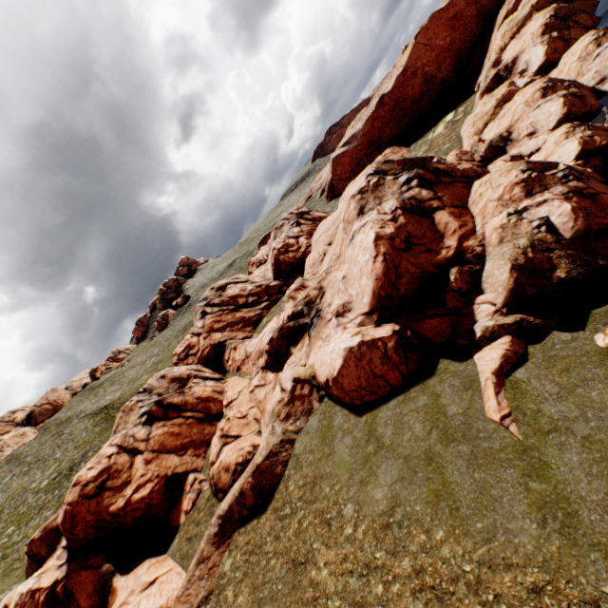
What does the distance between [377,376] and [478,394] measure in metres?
4.74

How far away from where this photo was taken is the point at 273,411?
20234mm

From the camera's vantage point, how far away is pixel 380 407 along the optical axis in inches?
592

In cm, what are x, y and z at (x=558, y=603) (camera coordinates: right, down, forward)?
(612, 722, 732)

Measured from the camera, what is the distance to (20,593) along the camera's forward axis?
19234 millimetres

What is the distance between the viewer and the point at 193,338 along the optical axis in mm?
38094

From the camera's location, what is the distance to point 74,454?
45.1 m

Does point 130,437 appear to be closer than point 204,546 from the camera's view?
No

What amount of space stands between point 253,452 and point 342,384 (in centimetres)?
804

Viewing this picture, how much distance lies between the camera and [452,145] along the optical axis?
3222cm

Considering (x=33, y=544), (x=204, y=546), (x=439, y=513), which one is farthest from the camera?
(x=33, y=544)

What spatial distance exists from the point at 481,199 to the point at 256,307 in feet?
88.3

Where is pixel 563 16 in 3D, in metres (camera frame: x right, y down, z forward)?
(22.22, -24.58, 26.00)

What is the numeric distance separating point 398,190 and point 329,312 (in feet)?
31.1

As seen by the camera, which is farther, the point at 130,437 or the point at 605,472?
the point at 130,437

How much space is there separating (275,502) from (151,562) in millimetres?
9734

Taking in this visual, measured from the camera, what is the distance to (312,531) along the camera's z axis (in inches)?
518

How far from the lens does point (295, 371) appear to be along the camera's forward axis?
20391 mm

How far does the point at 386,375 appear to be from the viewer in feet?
50.4

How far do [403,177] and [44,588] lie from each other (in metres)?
34.5

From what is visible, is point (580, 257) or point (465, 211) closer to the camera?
point (580, 257)

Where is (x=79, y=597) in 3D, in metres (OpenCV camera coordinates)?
(-13.51, 17.62, 18.28)

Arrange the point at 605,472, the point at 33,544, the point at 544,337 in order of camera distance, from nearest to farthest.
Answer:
the point at 605,472, the point at 544,337, the point at 33,544
